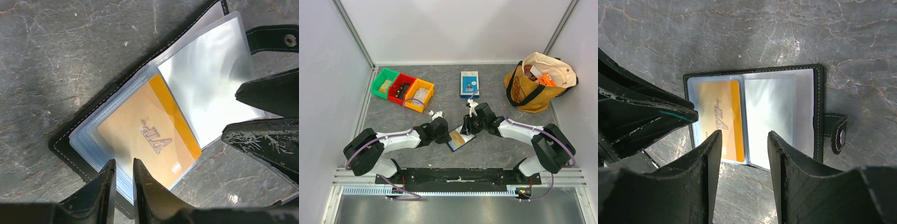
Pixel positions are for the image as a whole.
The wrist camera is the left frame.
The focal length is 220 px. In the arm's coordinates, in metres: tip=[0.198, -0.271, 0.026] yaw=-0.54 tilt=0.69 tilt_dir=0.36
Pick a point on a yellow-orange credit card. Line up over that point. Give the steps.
Yellow-orange credit card: at (140, 139)
Going straight down, the gripper lands at: (119, 162)
Gap right in the picture ≈ 0.016 m
Gap up in the picture ≈ 0.014 m
Picture right, in the arm's axes = (cos(yaw), sin(yaw)) = (cos(-0.54), sin(-0.54)) = (0.858, -0.514)
Picture up, in the arm's axes = (-sin(yaw), cos(yaw)) = (0.514, 0.858)
Move = gap right · picture right + gap up · picture up = 0.016 · (0.858, -0.514) + 0.014 · (0.514, 0.858) = (0.021, 0.004) m
New position = tip + move = (0.198, -0.271) + (0.021, 0.004) = (0.219, -0.267) m
Length of the move = √(0.021² + 0.004²) = 0.021 m
Lined up before moving (within 0.02 m)? 0.021 ≥ 0.02, so no
